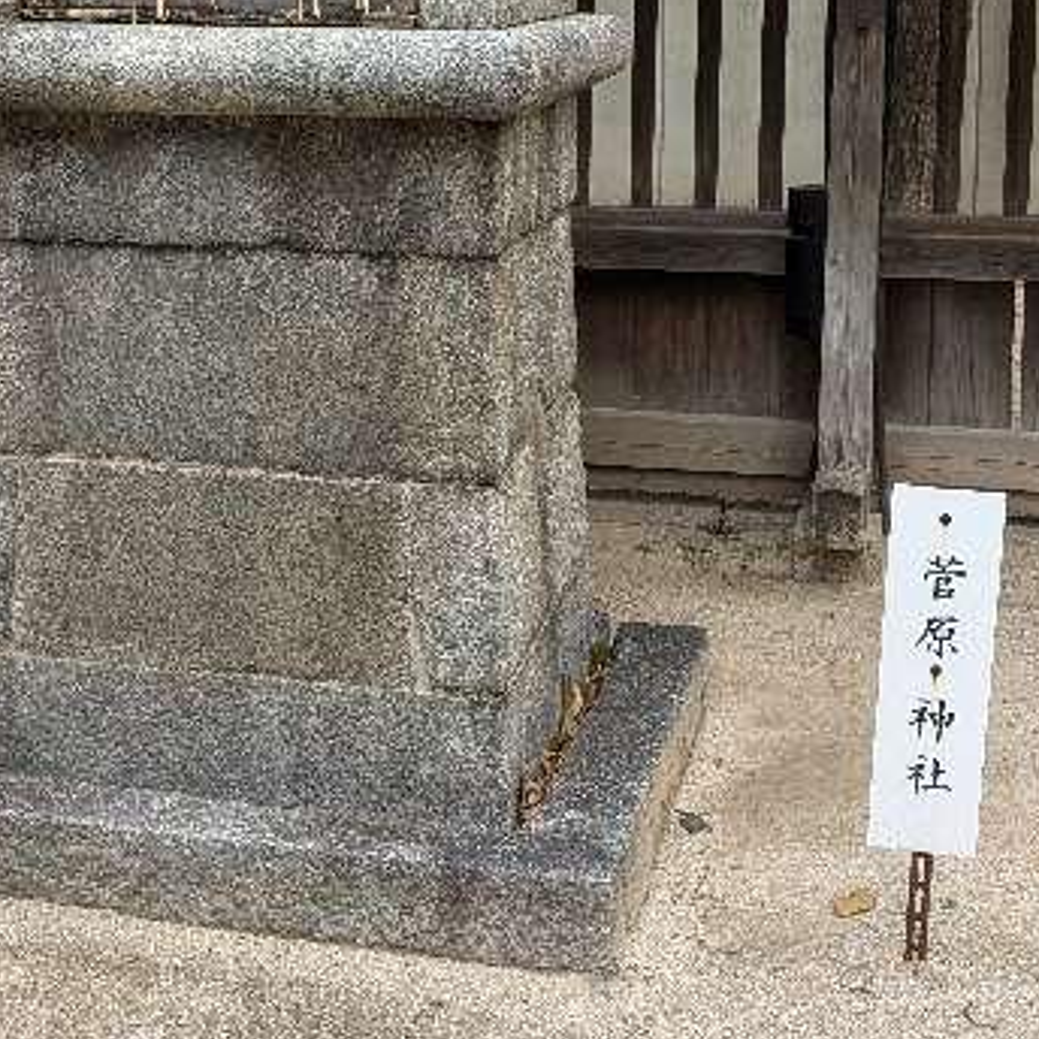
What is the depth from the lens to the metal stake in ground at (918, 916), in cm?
423.4
